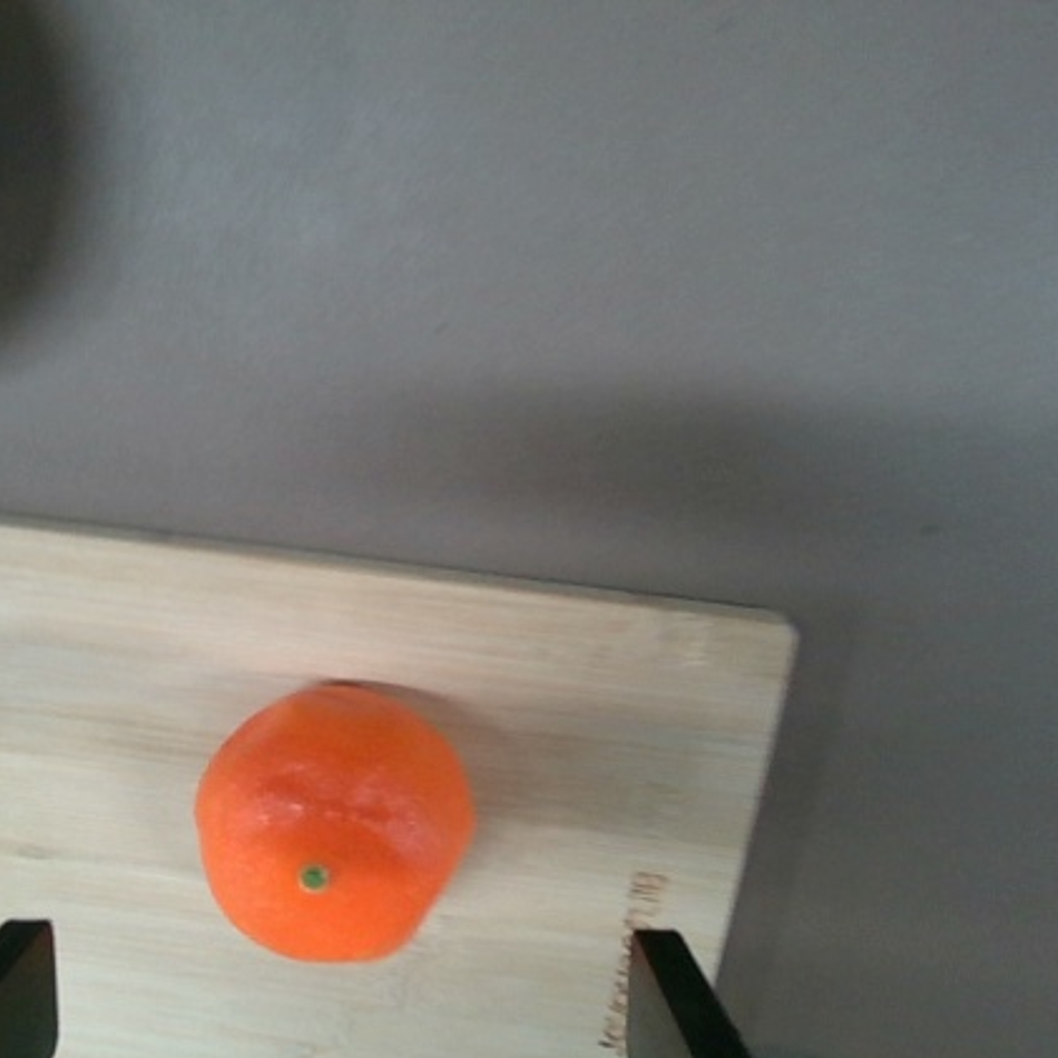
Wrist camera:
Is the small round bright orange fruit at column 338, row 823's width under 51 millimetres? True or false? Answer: False
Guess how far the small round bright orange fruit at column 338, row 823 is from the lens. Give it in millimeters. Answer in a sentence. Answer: The small round bright orange fruit at column 338, row 823 has a depth from the camera of 244 millimetres.
